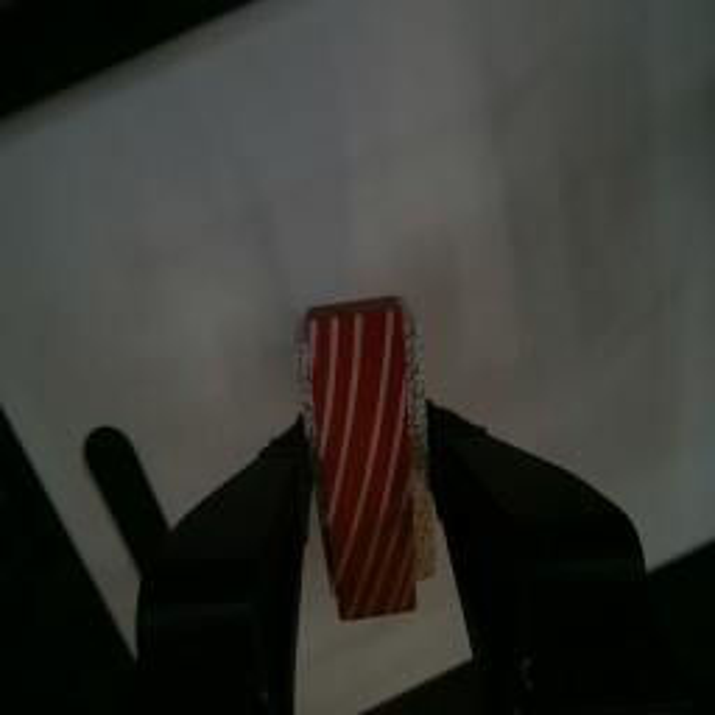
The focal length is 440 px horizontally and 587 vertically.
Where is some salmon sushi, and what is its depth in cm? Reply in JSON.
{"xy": [364, 462], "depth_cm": 11.3}
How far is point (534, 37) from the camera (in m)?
0.172
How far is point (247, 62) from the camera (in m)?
0.164
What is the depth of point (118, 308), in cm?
18.3
